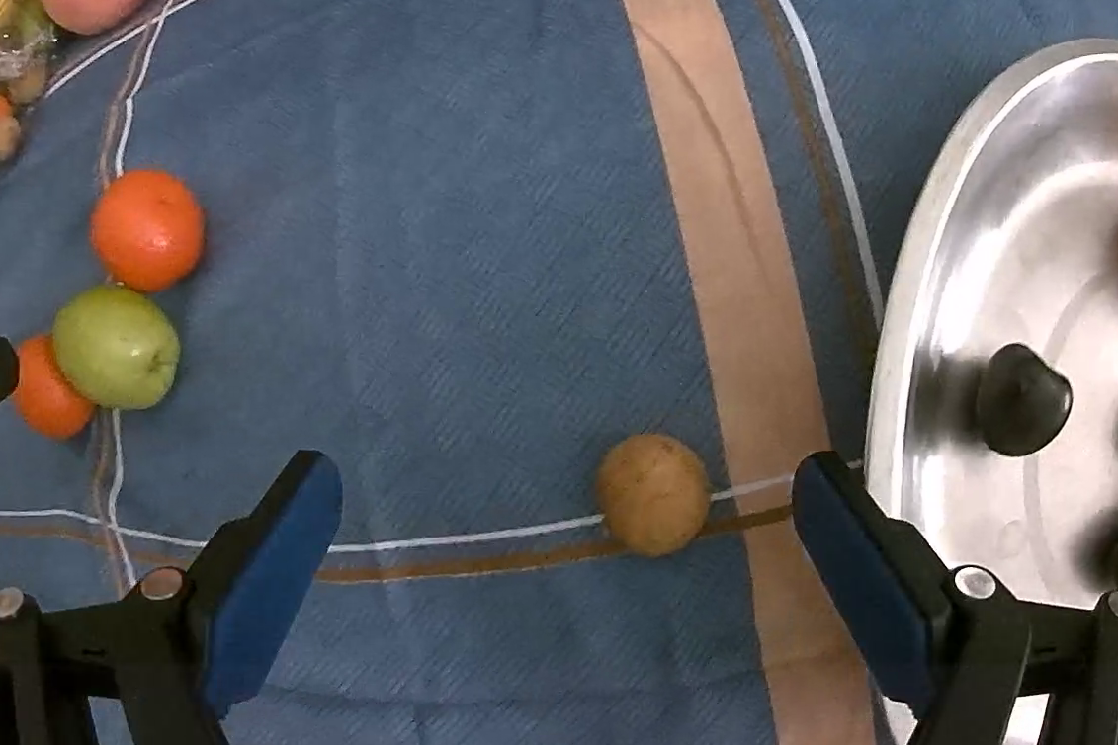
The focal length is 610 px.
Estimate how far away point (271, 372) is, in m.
0.158
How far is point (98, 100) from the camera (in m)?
0.208
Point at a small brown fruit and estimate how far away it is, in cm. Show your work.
Pixel: (652, 495)
Edge pixels: (598, 507), (708, 480)
Size in pixels = √((708 − 598)² + (507 − 480)²) = 113 px
Real size ≈ 2.3 cm
Depth = focal length × real size / size in pixels = 610 × 2.3 / 113 = 12.4 cm
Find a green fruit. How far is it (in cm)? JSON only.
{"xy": [117, 347], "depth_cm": 14.1}
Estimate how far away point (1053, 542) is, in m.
0.112
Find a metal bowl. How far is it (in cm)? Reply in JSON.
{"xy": [1061, 88], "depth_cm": 11.4}
